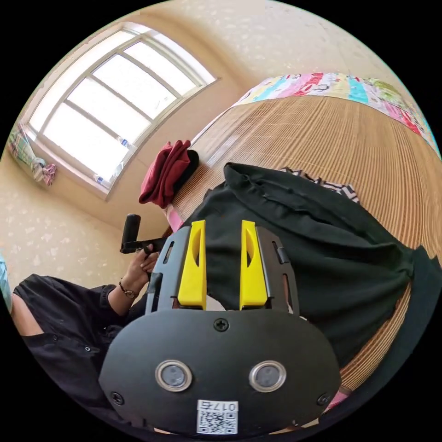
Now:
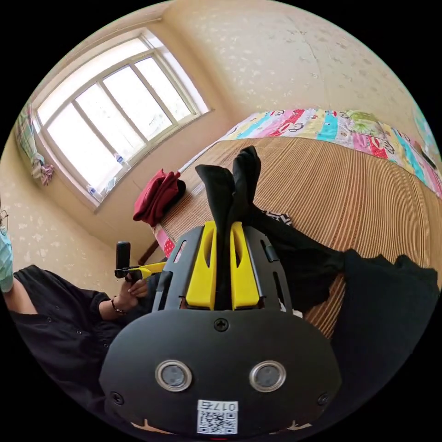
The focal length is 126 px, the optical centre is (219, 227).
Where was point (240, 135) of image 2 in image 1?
[256, 98]
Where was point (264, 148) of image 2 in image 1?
[290, 106]
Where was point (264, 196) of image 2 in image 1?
[310, 160]
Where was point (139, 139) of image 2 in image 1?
[143, 119]
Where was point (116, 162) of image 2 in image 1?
[121, 146]
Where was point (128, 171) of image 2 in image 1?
[135, 152]
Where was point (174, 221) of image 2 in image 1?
[188, 199]
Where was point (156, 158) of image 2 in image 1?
[163, 134]
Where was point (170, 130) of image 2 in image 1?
[174, 104]
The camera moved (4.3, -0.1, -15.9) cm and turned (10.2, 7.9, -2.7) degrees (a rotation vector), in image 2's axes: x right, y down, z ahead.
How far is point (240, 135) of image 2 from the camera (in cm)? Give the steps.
Same point in image 1: (256, 98)
Lens distortion: too large to triangulate
Depth by eye ~ 115.4 cm
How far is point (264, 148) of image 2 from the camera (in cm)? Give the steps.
Same point in image 1: (290, 106)
Lens distortion: too large to triangulate
Depth by eye ~ 77.2 cm
